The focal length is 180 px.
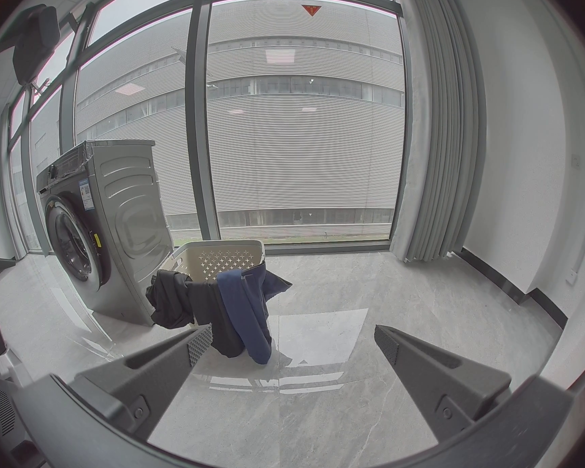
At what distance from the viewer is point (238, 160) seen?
43.65 inches

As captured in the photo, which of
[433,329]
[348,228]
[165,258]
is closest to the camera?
[433,329]

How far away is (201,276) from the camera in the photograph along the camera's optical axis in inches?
30.50

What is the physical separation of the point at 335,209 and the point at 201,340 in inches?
50.65

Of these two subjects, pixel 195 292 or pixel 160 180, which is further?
pixel 160 180

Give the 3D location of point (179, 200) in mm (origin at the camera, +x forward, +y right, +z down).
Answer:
(1148, -824, -249)

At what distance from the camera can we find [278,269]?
44.77 inches

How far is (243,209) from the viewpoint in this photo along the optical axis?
1.24m

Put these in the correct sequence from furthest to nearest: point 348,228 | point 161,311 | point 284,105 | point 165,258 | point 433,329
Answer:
1. point 348,228
2. point 284,105
3. point 165,258
4. point 433,329
5. point 161,311

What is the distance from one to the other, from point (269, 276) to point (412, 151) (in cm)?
114.8

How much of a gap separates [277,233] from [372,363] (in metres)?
1.03

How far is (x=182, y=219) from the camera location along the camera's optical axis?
1208mm

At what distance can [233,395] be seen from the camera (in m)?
0.43

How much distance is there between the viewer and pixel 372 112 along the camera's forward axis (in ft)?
3.39

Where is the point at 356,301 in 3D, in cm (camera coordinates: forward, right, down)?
(85.5, 33.8, 35.1)

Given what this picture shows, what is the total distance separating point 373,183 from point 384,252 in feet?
1.80

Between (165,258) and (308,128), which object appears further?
(308,128)

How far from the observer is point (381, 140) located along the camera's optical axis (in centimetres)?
111.1

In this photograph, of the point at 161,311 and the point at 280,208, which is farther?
the point at 280,208

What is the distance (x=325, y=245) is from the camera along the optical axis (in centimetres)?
134.7

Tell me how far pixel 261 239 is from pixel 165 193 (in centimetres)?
81.7

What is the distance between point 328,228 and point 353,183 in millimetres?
391

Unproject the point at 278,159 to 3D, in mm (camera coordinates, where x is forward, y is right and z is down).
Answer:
(1128, -90, -499)
